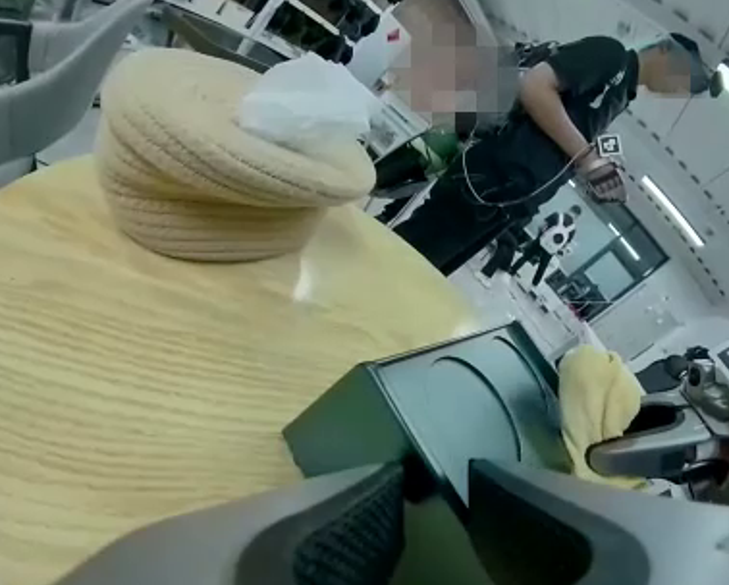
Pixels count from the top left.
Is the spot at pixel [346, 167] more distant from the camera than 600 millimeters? Nope
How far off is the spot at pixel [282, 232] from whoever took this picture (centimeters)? 23.2 centimeters
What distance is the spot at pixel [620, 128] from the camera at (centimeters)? 295.8 centimeters
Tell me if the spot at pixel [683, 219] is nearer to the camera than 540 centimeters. Yep
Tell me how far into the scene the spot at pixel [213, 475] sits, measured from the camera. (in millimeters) 125 millimeters
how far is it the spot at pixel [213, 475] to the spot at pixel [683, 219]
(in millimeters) 5071 millimeters
